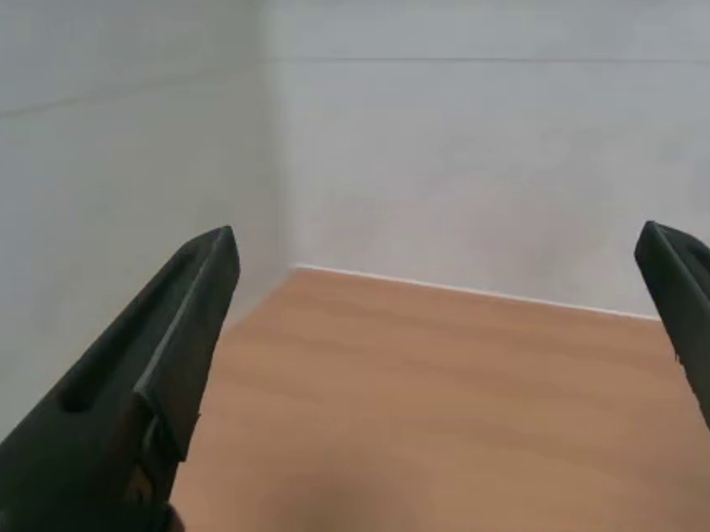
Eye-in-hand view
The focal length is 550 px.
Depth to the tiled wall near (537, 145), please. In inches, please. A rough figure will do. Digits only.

32

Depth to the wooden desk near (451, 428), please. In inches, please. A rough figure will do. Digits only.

26

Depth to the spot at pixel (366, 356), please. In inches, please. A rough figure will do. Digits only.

32

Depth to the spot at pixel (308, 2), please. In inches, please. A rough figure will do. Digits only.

34

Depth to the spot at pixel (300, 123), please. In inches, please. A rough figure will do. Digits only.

39

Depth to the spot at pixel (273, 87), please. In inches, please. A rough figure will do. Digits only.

38

